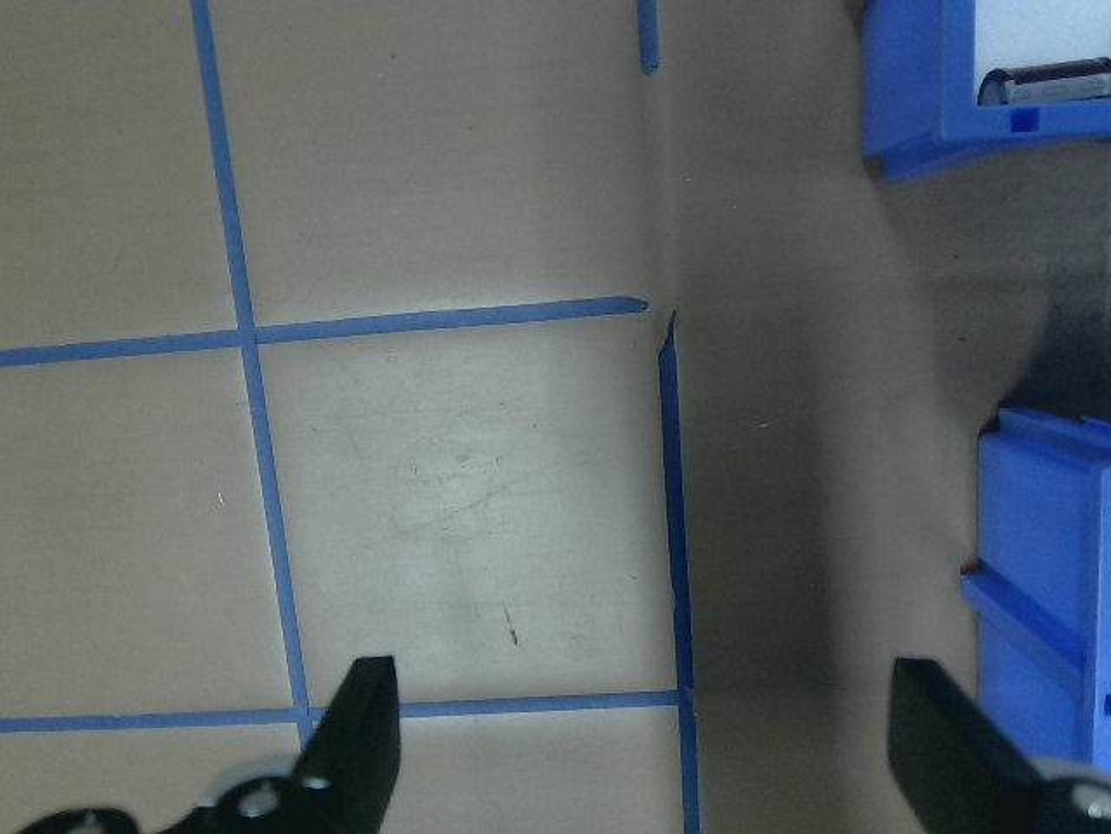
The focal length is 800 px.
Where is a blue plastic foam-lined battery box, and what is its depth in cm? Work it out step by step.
Pixel: (1035, 591)
Opposite edges: (1037, 412), (1037, 754)
Apparent span = 754 − 412 = 342 px
True span ≈ 18.1 cm
Depth = focal length × true span / apparent span = 800 × 18.1 / 342 = 42.3 cm
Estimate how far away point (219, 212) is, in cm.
45.8
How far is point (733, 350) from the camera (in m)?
0.451
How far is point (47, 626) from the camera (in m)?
0.508
